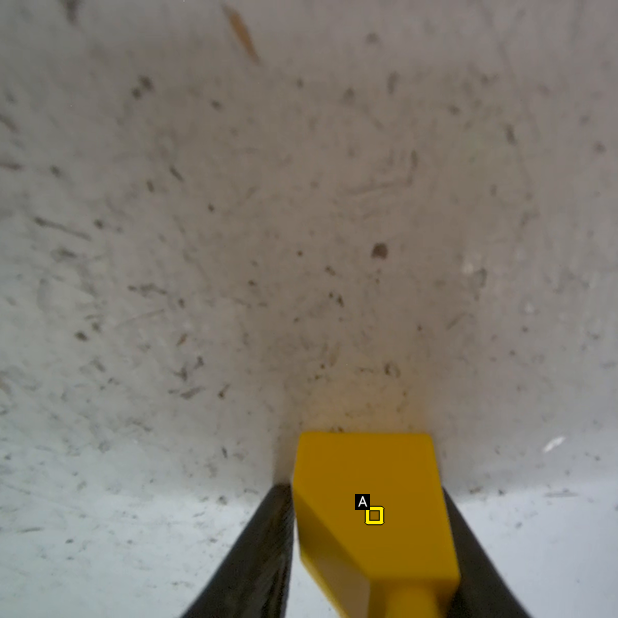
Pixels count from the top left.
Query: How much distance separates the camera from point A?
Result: 69 mm
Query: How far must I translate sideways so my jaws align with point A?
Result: right 3 mm
